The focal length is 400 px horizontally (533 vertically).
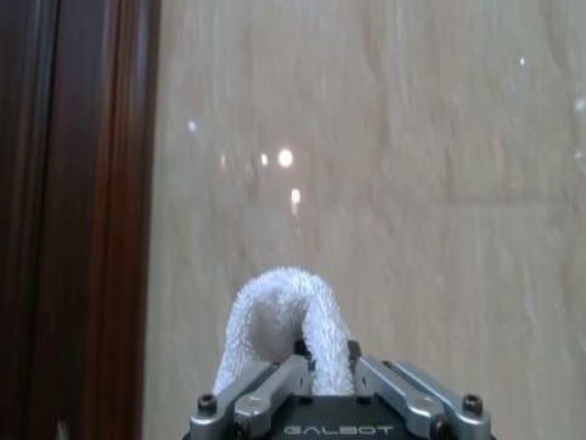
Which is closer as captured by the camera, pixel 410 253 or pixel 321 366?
pixel 321 366

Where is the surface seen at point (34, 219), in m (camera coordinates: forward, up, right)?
(0.514, 0.001, -0.333)

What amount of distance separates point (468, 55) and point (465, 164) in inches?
3.61

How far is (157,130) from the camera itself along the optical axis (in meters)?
0.42

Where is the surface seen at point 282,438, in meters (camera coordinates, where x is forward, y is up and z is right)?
(0.125, -0.052, -0.003)

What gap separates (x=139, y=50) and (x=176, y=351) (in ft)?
0.78

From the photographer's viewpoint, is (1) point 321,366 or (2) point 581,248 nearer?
(1) point 321,366

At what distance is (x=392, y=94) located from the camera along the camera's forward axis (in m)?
0.41

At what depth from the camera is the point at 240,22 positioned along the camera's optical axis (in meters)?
0.43

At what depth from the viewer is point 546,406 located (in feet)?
1.16

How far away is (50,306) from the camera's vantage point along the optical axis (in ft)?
1.63

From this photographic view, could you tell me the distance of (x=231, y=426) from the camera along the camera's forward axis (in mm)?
129

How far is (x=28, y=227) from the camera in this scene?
51.3cm

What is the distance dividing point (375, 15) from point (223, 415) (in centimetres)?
38.6

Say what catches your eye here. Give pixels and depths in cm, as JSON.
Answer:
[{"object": "towel", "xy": [283, 326], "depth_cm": 18.0}]

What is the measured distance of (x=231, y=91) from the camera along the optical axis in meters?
0.42

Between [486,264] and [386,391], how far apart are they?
28.4 centimetres
